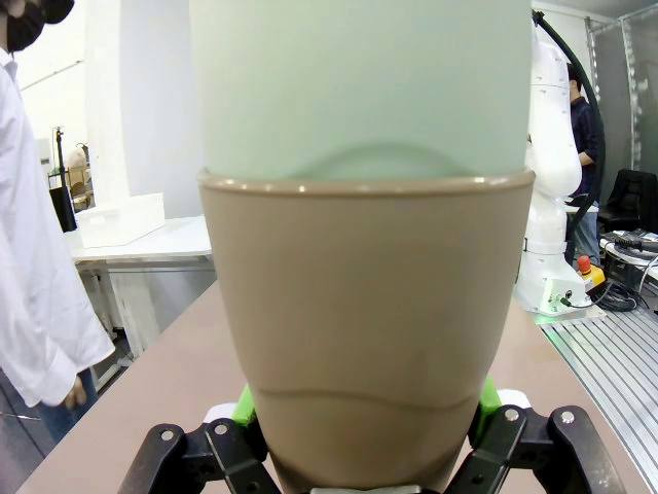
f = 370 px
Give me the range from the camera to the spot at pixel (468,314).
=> 6.5 cm
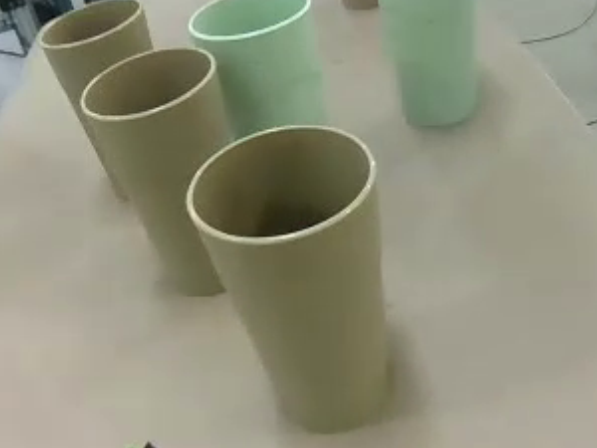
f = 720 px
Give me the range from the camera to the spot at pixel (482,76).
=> 67.4 cm
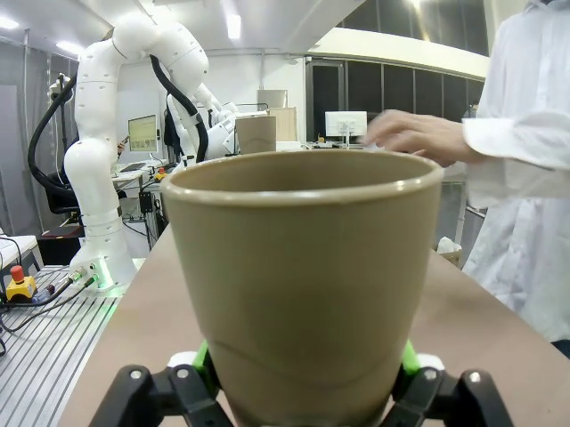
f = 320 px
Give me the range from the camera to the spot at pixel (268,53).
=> 528.3 cm
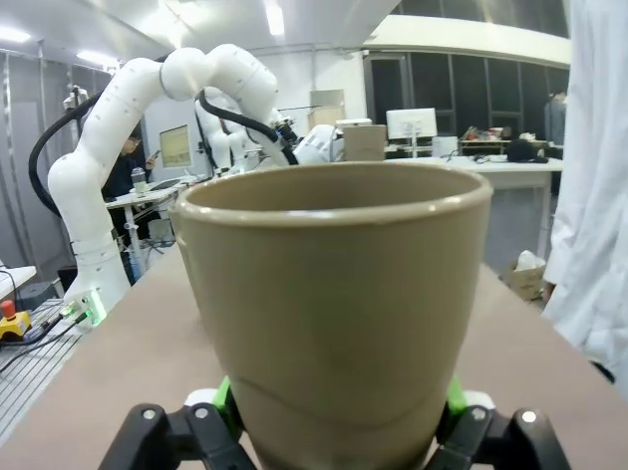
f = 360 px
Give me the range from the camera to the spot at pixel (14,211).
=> 289.7 cm
